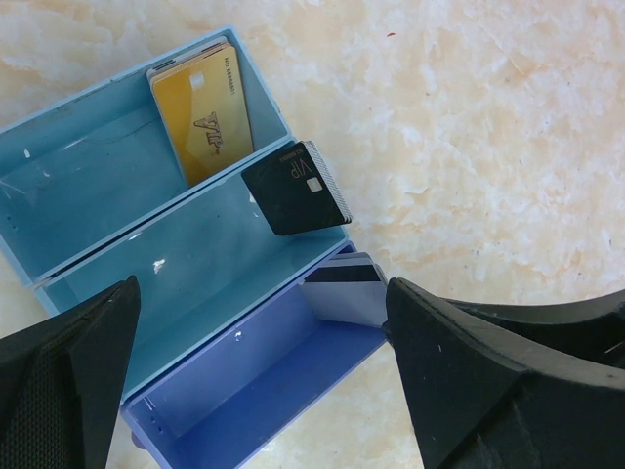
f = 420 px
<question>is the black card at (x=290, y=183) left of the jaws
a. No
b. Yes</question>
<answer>a</answer>
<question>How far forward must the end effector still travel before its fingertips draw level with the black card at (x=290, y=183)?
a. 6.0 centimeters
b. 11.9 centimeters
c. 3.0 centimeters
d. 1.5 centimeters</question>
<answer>b</answer>
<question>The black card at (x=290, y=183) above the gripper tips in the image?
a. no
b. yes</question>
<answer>b</answer>
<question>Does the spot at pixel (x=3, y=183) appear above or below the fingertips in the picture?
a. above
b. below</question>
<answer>a</answer>
